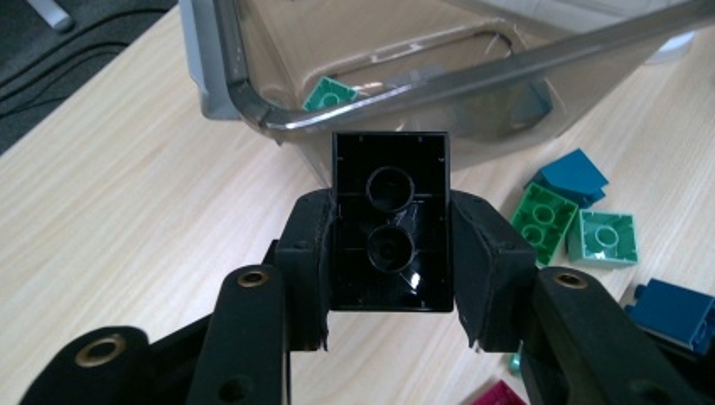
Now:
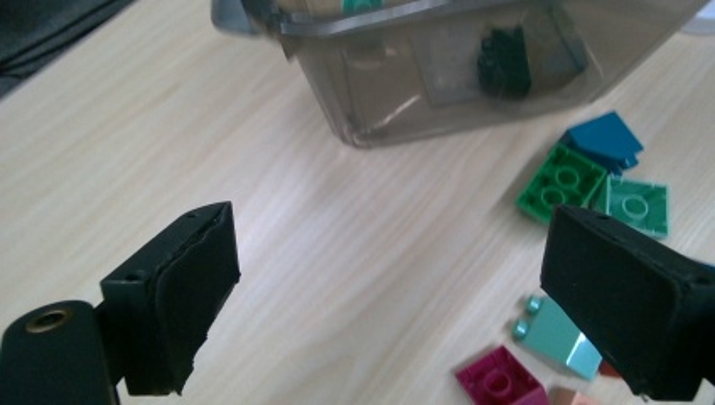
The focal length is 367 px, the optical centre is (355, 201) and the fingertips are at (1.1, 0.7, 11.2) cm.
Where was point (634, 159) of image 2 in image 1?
[601, 192]
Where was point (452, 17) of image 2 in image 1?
[429, 107]
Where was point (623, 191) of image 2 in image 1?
[594, 221]
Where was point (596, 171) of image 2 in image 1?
[568, 205]
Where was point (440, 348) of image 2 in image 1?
[444, 388]
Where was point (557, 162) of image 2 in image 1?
[533, 200]
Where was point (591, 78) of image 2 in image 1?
[557, 115]
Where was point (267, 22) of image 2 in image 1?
[259, 122]
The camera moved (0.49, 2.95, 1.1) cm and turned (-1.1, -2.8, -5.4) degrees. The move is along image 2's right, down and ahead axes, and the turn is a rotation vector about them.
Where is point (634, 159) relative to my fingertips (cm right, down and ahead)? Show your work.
Match in image 1: (601, 192)
Lens distortion: small
Without the rotation = (601, 192) rotated by (1.1, 2.8, 5.4) degrees = (628, 209)
Shift in y = 209 - 159 = 50 px
Pixels from centre = 209 - 201 = 8 px
Depth = (focal length × move down - pixels from centre × move ahead) / shift = (367 × 2.95 - 8 × 1.1) / 50 = (1082.65 - 8.8) / 50 = 1073.85 / 50 = 21.5 cm
Right of the camera ≈ 16.6 cm
Down from the camera ≈ -2.5 cm
From the fingertips = (right, down, depth) - fingertips = (16.6, -2.5, 21.5) - (1.1, 0.7, 11.2) = (15.5, -3.2, 10.3) cm
Between the fingers? no
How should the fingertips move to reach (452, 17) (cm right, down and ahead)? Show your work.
Match in image 1: (429, 107)
Lens distortion: small
Without the rotation = (429, 107) rotated by (1.1, 2.8, 5.4) degrees = (457, 107)
Shift in y = 107 - 17 = 90 px
Pixels from centre = 107 - 201 = -94 px
Depth = (focal length × move down - pixels from centre × move ahead) / shift = (367 × 2.95 - (-94) × 1.1) / 90 = (1082.65 - (-103.4)) / 90 = 1186.05 / 90 = 13.2 cm
Right of the camera = (x - centre x) × depth / focal length = (452 - 355) × 13.2 / 367 = 3.5 cm
Down from the camera = (y - centre y) × depth / focal length = (17 - 201) × 13.2 / 367 = -6.6 cm
From the fingertips = (right, down, depth) - fingertips = (3.5, -6.6, 13.2) - (1.1, 0.7, 11.2) = (2.4, -7.3, 2.0) cm
Between the fingers? no
